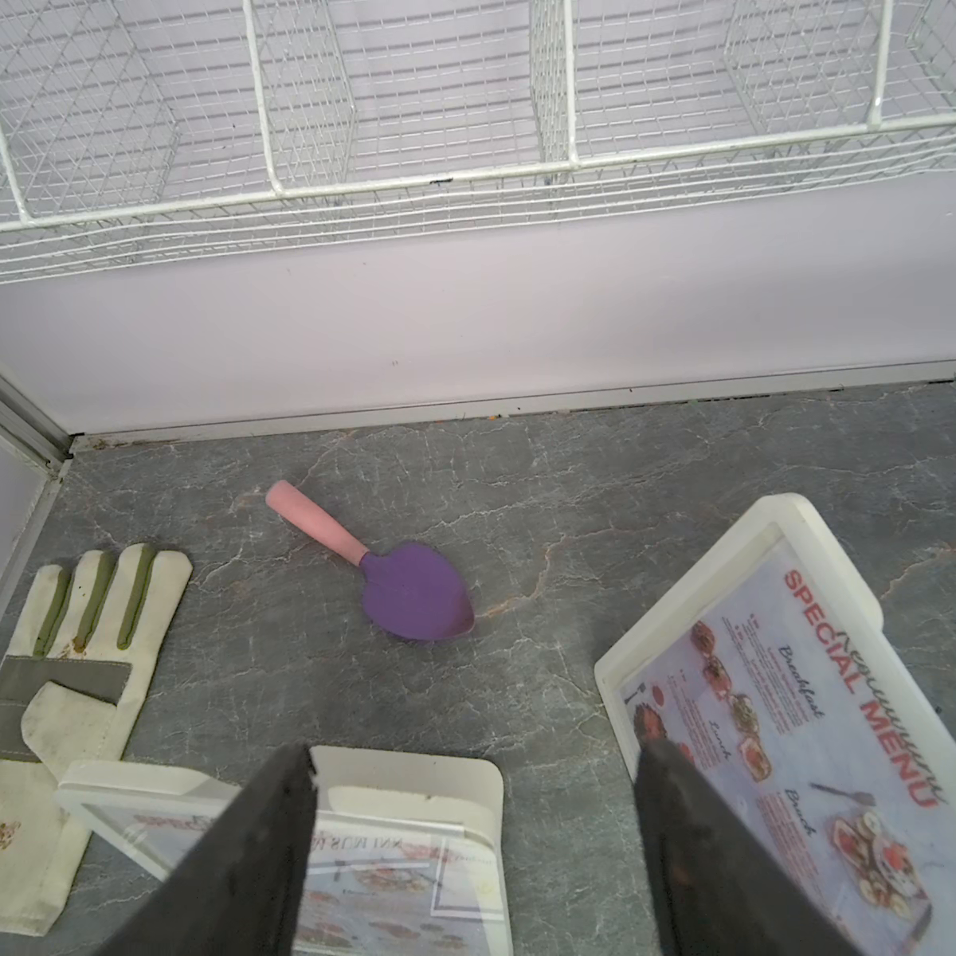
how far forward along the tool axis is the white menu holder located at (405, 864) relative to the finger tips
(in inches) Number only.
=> 1.9
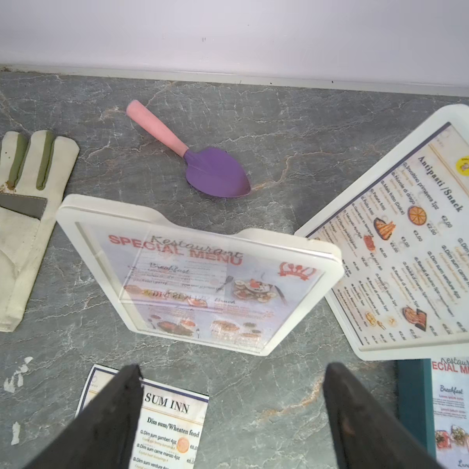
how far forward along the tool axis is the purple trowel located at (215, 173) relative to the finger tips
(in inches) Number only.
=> 12.7
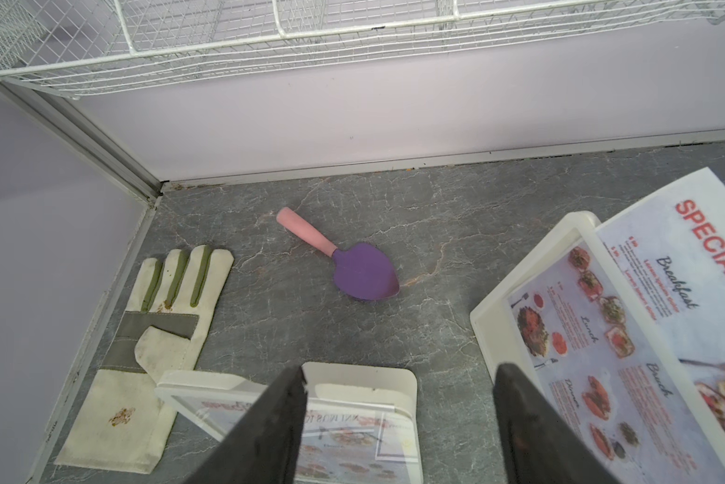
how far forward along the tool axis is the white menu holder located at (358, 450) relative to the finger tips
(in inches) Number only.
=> 2.5
